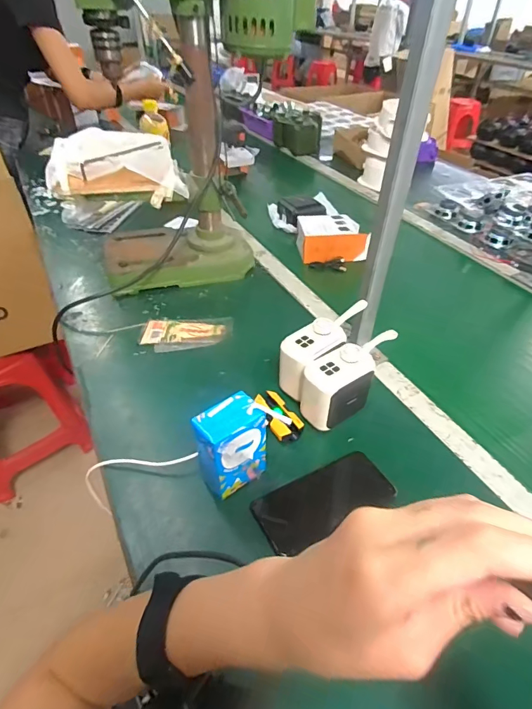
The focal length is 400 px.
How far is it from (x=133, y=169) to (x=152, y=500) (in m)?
0.505

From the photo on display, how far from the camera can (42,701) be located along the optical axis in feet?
0.768

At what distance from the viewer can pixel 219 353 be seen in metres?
0.638

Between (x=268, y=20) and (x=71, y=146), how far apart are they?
366mm

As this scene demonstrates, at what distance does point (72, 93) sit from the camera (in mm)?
1335

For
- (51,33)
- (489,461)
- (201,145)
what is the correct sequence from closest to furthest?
(489,461) → (201,145) → (51,33)

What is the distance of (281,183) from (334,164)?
0.238m

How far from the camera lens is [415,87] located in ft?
1.398

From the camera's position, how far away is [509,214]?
3.091 ft

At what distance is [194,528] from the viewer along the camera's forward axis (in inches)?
16.85

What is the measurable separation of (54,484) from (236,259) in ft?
3.437

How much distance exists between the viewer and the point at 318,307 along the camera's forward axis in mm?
749

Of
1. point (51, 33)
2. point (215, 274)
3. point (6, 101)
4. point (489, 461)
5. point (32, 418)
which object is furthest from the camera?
point (32, 418)

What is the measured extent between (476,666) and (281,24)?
2.720 feet

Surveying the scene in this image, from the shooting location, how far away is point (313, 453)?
1.697 feet

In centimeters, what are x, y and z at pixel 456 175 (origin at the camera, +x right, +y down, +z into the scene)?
(63.0, -58.2, 133.6)

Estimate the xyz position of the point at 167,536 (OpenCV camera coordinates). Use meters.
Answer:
(-0.105, 0.195, 0.418)

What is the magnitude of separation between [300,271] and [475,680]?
0.747 m

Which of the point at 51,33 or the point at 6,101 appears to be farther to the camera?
the point at 6,101

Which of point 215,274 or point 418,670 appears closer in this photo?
point 418,670

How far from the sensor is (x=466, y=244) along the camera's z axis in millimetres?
945

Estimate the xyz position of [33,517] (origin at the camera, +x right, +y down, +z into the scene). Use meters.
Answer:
(-0.759, 0.539, 1.319)

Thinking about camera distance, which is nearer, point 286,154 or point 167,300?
point 167,300
